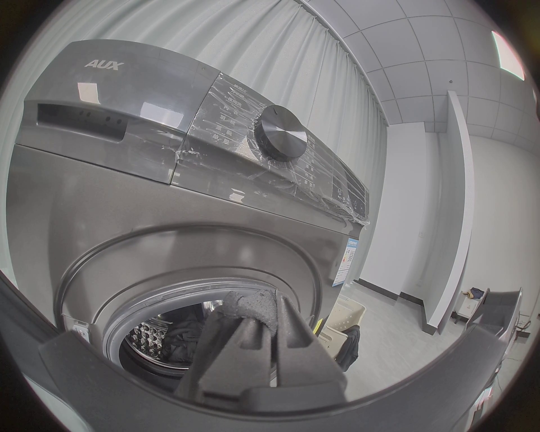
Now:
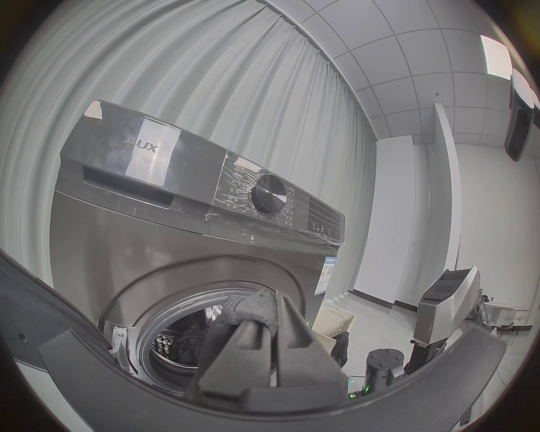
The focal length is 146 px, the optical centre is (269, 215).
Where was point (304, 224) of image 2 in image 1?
[328, 189]
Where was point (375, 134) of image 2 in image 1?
[386, 119]
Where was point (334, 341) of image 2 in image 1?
[345, 336]
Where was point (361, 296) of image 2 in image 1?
[367, 286]
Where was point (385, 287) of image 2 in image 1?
[392, 278]
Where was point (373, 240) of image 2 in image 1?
[381, 228]
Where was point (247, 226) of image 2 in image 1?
[248, 179]
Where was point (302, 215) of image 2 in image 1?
[325, 176]
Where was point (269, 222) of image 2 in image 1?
[281, 175]
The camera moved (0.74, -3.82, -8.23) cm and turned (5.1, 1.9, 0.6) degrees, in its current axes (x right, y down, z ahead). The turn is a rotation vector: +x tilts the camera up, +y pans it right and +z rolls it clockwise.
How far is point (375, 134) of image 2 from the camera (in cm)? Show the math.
Same point in image 1: (386, 119)
Lens distortion: too large to triangulate
Depth ≈ 221.3 cm
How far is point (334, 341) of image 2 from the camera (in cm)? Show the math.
Same point in image 1: (345, 336)
Lens distortion: too large to triangulate
Depth ≈ 46.8 cm
